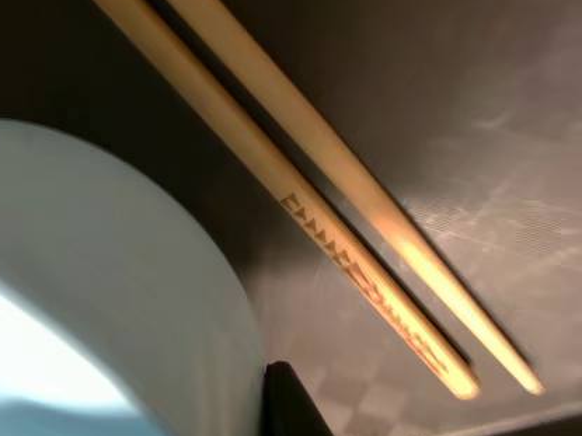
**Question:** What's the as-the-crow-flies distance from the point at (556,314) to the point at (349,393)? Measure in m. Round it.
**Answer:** 0.06 m

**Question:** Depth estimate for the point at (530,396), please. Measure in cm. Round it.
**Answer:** 13 cm

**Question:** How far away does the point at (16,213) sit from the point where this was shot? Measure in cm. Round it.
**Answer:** 6 cm

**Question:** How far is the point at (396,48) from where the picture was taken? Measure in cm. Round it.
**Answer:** 9 cm

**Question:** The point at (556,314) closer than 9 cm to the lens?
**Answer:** nope

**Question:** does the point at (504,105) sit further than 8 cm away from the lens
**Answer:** yep

